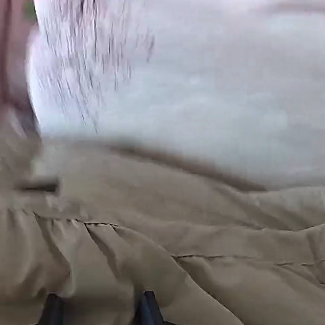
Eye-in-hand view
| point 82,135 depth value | 28 centimeters |
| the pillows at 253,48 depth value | 21 centimeters |
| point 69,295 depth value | 11 centimeters |
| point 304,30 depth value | 19 centimeters |
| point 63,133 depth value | 28 centimeters |
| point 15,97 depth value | 32 centimeters |
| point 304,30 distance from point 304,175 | 11 centimeters |
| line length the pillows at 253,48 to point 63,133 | 19 centimeters |
